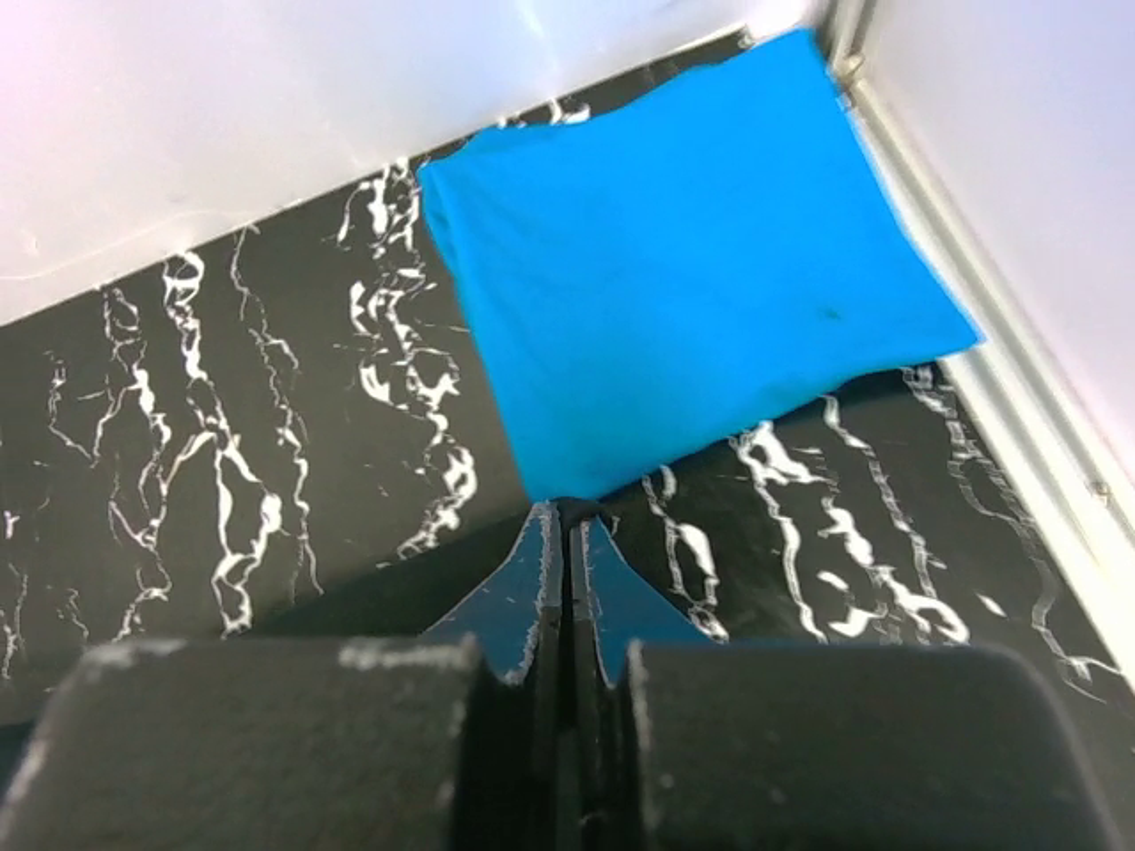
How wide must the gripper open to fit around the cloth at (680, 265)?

22.2 centimetres or so.

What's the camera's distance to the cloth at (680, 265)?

Depth: 35.9 centimetres.

